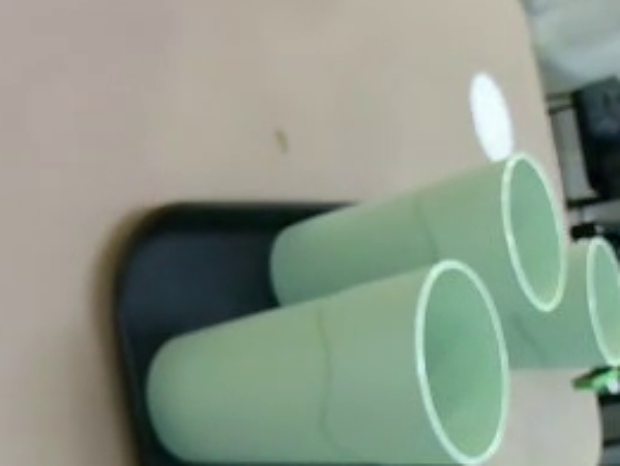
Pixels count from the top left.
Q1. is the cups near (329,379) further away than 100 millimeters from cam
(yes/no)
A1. Yes.

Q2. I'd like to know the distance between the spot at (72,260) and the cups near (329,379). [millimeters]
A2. 140 millimeters.

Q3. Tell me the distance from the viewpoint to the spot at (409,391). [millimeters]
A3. 320 millimeters.

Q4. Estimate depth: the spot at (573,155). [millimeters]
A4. 3200 millimeters.

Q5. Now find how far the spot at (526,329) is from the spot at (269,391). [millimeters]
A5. 206 millimeters.

